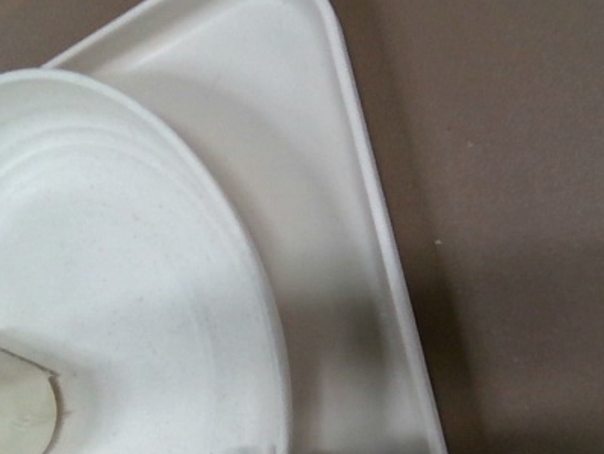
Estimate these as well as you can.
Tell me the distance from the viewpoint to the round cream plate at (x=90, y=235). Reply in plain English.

Close to 8 in.

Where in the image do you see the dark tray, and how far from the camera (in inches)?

The camera can't see the dark tray from here.

